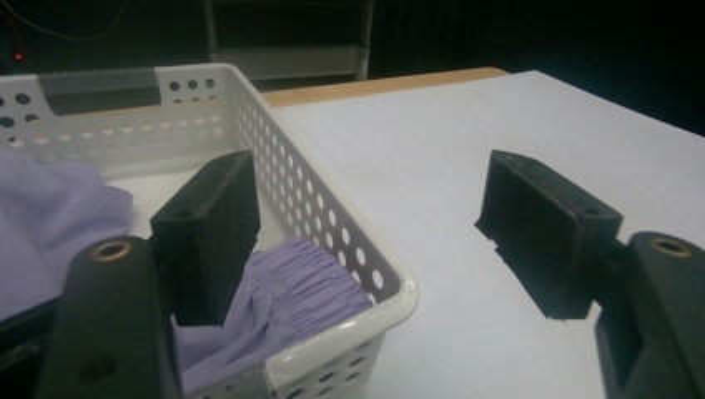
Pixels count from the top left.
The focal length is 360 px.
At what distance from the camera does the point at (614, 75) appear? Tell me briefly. Roughly 0.825 m from the viewpoint.
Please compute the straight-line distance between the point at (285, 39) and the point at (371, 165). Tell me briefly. That's roughly 1.513 m.
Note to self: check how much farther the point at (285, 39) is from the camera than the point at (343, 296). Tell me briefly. Around 1.510 m, I think.
